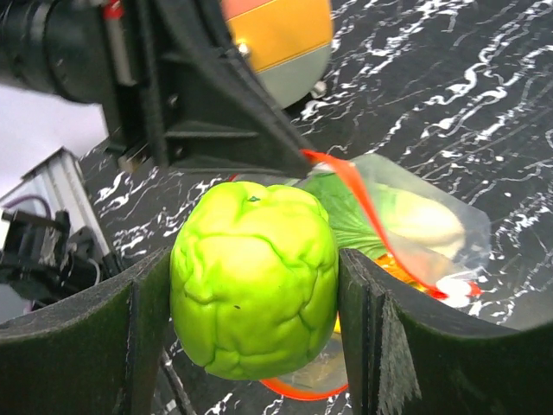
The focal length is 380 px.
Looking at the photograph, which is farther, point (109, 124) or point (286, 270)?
point (109, 124)

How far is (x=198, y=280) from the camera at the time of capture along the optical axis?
115 millimetres

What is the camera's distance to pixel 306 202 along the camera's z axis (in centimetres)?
13.3

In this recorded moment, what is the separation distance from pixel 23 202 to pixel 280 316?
71.7cm

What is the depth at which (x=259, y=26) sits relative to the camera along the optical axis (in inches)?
17.14

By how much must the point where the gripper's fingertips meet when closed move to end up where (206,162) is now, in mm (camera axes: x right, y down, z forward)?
(-32, -44, 65)

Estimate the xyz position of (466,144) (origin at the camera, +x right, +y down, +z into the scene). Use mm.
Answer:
(230, -76, 452)

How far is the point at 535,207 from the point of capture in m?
0.39

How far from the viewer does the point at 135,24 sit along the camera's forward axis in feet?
0.54

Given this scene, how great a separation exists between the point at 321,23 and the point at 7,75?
13.87 inches

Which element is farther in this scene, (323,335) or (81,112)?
(81,112)

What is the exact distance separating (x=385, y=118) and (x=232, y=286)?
0.45 m

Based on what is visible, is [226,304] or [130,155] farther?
[130,155]

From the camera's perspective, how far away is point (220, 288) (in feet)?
0.37

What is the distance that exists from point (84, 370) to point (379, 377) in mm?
66

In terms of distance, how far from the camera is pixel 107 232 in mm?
566

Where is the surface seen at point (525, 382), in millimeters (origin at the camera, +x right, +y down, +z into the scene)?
(30, 21, 45)

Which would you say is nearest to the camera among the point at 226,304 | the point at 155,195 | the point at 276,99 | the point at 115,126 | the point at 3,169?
the point at 226,304

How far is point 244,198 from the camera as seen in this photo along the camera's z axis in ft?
0.43

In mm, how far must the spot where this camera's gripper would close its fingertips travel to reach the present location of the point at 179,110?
97

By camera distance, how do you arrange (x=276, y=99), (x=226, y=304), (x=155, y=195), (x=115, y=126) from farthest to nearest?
1. (x=155, y=195)
2. (x=276, y=99)
3. (x=115, y=126)
4. (x=226, y=304)

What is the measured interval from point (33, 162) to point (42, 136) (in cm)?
6.0

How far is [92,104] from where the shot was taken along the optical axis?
205 millimetres

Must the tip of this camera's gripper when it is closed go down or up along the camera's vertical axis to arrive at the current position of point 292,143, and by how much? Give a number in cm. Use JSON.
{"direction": "up", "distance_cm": 5.3}

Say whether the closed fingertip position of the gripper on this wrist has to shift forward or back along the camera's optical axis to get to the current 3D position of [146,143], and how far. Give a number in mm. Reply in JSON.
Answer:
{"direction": "forward", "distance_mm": 55}

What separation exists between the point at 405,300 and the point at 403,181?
0.37m

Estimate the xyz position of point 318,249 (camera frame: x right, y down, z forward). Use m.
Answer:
(0.013, 0.013, 0.119)
